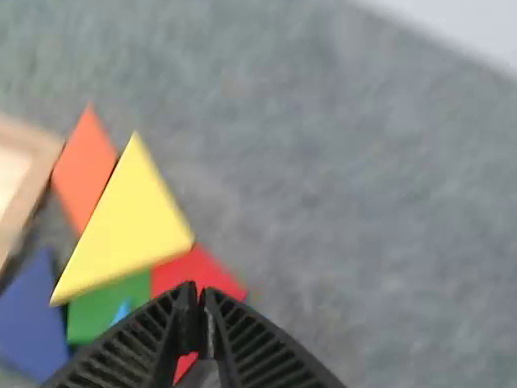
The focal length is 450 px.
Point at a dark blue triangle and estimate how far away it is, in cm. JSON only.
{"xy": [22, 318], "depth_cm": 18.5}
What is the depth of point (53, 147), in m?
0.226
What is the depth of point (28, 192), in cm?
21.3
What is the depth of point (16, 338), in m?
0.182
